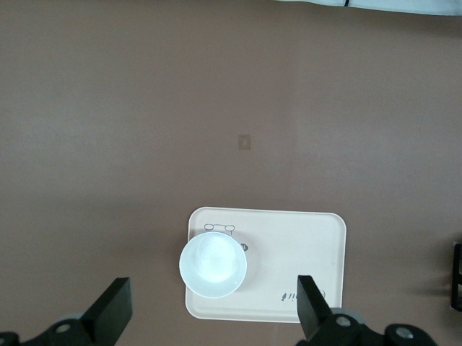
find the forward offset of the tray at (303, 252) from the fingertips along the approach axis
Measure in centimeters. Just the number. 37.6
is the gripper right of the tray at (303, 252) Nope
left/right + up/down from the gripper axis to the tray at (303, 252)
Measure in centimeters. right by 14.8, then down by 12.2
